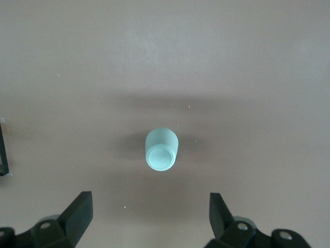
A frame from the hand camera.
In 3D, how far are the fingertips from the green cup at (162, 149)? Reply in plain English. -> The distance separating the green cup at (162, 149) from the fingertips is 205 mm.
